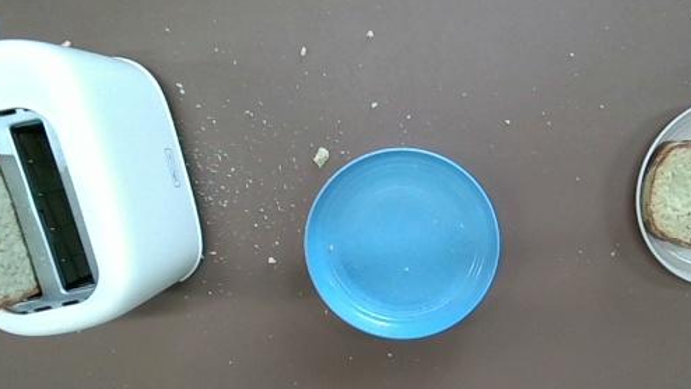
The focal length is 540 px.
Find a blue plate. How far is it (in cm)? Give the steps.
Pixel: (402, 244)
Edges: (304, 244), (500, 244)
Size in pixels = 500 - 304 = 196 px
Actual size ≈ 19.9 cm
Distance from the camera = focal length × actual size / size in pixels = 540 × 19.9 / 196 = 54.8 cm
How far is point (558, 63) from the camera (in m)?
0.544
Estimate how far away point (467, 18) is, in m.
0.535
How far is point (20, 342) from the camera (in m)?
0.583
